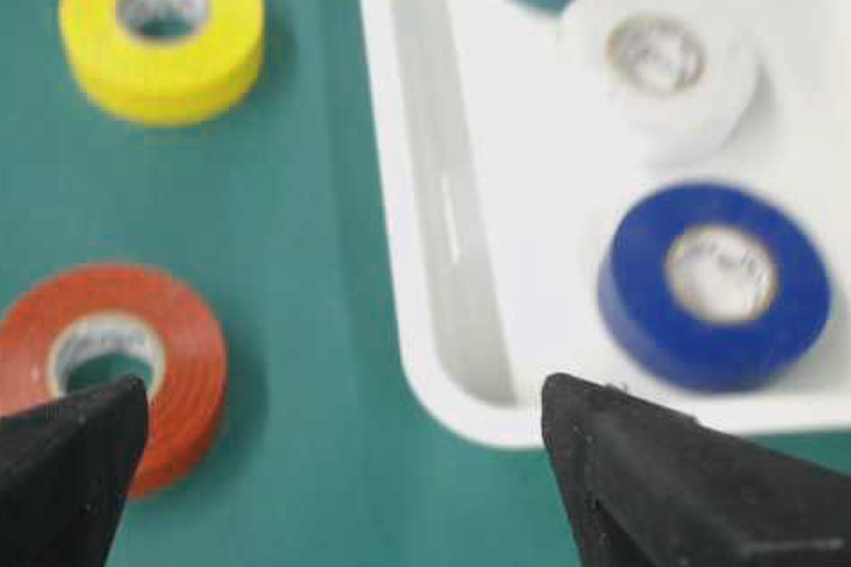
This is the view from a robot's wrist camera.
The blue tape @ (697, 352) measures 7 cm across.
